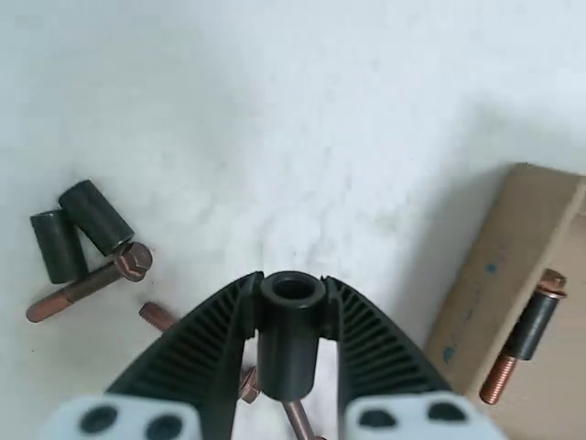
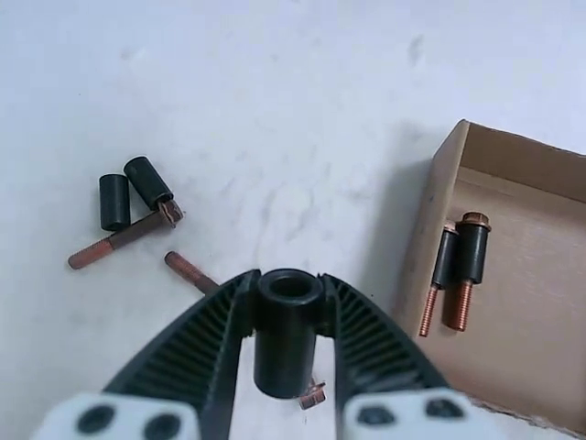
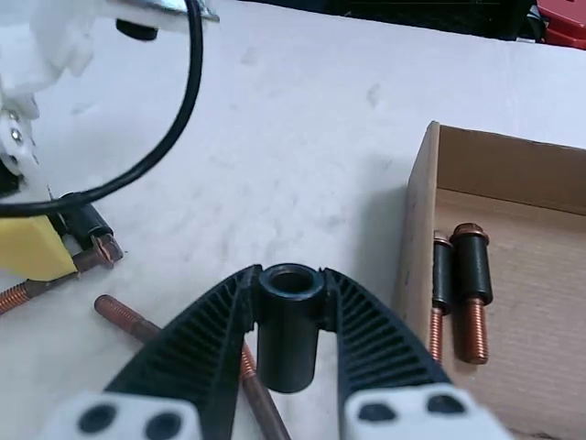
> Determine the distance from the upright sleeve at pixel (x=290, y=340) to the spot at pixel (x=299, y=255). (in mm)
Roughly 114 millimeters.
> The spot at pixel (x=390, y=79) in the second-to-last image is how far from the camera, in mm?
Roughly 310 millimeters.
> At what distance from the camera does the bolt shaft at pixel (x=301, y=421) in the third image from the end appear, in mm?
Roughly 216 millimeters.
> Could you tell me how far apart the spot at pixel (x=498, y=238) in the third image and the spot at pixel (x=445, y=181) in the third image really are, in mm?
Roughly 46 millimeters.
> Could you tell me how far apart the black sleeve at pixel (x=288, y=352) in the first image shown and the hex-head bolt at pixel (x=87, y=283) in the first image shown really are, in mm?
Roughly 126 millimeters.
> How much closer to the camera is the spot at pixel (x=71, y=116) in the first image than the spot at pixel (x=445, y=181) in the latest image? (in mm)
69 millimeters.
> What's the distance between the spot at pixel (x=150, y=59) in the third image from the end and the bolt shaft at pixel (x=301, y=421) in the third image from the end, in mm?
Roughly 190 millimeters.
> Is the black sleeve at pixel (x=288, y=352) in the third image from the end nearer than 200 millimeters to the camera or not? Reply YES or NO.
YES.
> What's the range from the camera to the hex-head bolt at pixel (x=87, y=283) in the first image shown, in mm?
Roughly 200 millimeters.
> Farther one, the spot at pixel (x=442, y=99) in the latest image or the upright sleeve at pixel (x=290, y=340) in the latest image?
The spot at pixel (x=442, y=99) in the latest image.
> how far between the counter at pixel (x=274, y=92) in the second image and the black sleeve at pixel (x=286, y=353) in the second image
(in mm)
Roughly 224 millimeters.
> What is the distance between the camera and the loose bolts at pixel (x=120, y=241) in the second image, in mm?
Roughly 261 millimeters.
